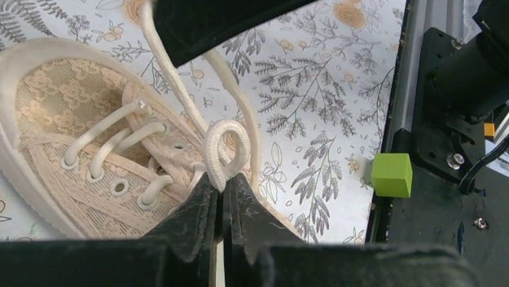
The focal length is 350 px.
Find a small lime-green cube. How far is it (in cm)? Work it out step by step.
Position in the image: (392, 171)
Edges: (392, 153), (392, 196)
Span in the image = 196 − 153 = 43 px
Real span ≈ 3.4 cm
Depth = focal length × real span ÷ span in the image = 350 × 3.4 ÷ 43 = 27.7 cm
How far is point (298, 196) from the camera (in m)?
0.257
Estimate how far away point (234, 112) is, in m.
0.280
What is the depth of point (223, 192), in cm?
11.8
